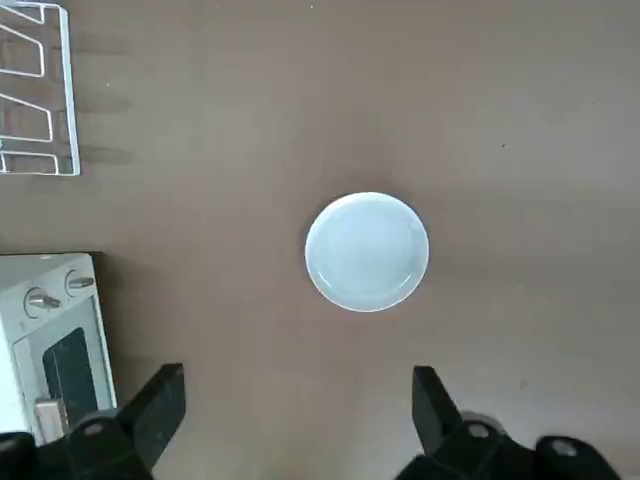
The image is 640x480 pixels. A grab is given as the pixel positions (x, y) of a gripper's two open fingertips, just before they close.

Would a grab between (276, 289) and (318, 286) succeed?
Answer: No

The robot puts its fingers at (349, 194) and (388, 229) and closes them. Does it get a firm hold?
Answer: No

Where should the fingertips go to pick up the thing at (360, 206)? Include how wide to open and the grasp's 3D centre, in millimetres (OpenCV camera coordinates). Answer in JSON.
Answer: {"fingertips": [[365, 185], [372, 237]], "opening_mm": 81, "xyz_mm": [72, -51, 591]}

